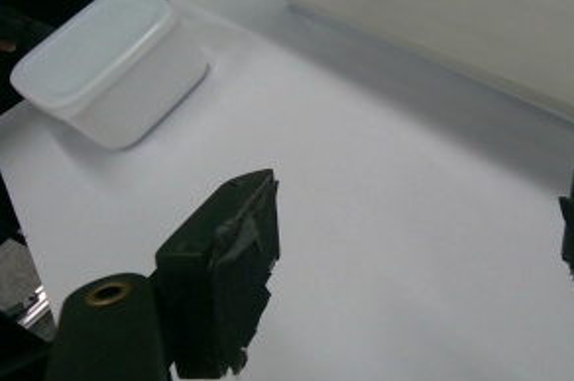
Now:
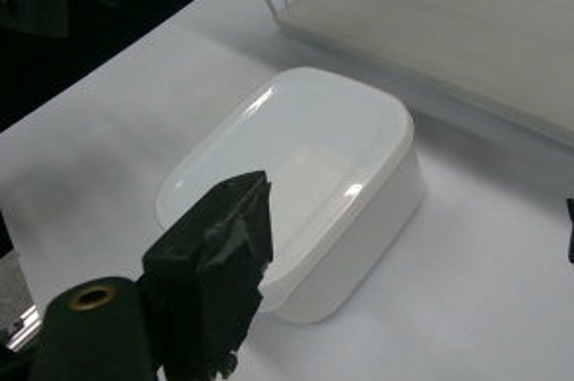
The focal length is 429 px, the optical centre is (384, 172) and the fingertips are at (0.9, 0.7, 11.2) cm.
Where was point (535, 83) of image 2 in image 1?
[556, 63]
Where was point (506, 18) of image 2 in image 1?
out of view
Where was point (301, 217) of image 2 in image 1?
[304, 199]
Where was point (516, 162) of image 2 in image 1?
[529, 144]
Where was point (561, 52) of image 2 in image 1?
out of view
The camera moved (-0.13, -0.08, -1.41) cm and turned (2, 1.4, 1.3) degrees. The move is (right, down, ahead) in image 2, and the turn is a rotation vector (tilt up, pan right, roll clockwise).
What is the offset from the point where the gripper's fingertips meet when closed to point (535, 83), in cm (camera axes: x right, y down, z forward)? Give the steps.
Match in image 1: (556, 63)
Lens distortion: small
Corrected for the turn = (556, 63) rotated by (-2, -1.4, -1.3) degrees = (540, 76)
Shift in y = 76 - 83 = -7 px, too small to triangulate
Estimated depth ≈ 27.0 cm
Right of the camera = (x - centre x) * depth / focal length = (535 - 384) * 27.0 / 429 = 9.5 cm
Down from the camera = (y - centre y) * depth / focal length = (83 - 172) * 27.0 / 429 = -5.6 cm
Offset = (right, down, depth) - fingertips = (9.5, -5.6, 27.0) - (0.9, 0.7, 11.2) = (8.6, -6.3, 15.8) cm
Between the fingers? no
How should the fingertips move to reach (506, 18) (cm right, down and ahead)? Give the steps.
Match in image 1: out of view, so can't triangulate
Estimated depth ≈ 31.5 cm
Right of the camera = (x - centre x) * depth / focal length = (506 - 384) * 31.5 / 429 = 9.0 cm
Down from the camera = (y - centre y) * depth / focal length = (18 - 172) * 31.5 / 429 = -11.3 cm
Offset = (right, down, depth) - fingertips = (9.0, -11.3, 31.5) - (0.9, 0.7, 11.2) = (8.1, -12.0, 20.3) cm
Between the fingers? no
